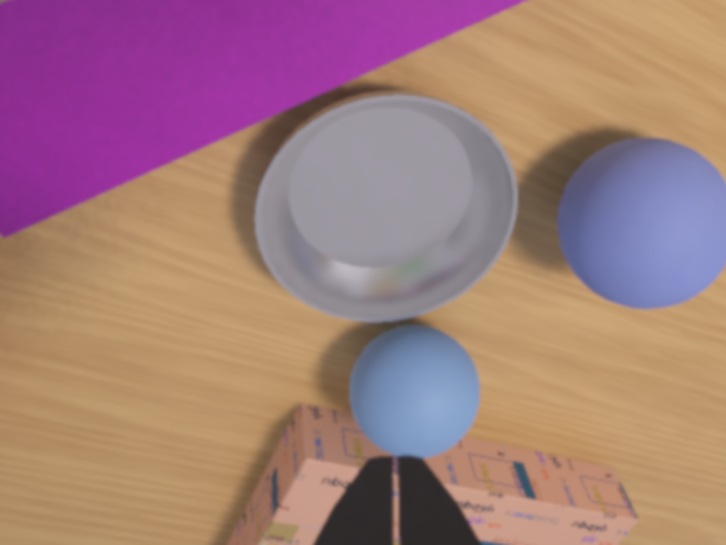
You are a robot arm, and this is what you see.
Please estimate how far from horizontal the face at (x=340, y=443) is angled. 90°
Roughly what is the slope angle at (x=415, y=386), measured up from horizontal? 49°
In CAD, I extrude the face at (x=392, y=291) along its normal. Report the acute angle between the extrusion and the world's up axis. 55°
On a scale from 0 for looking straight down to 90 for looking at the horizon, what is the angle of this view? 37°
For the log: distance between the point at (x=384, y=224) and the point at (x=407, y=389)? 3 inches
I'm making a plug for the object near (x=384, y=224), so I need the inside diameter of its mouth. 4 inches
